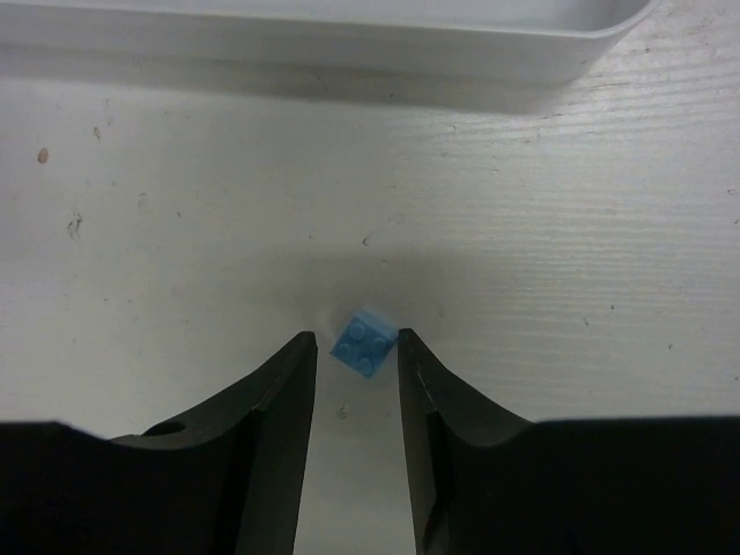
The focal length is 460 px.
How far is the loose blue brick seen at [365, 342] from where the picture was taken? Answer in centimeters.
14.7 centimeters from the camera.

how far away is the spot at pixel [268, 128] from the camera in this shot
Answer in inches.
5.9 inches or so.

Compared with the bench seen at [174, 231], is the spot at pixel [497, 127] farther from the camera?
No.

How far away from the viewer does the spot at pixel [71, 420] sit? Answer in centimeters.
Depth: 18.4 centimeters.

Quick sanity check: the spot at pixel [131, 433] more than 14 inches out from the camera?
No.

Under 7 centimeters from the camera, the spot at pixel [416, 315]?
No.

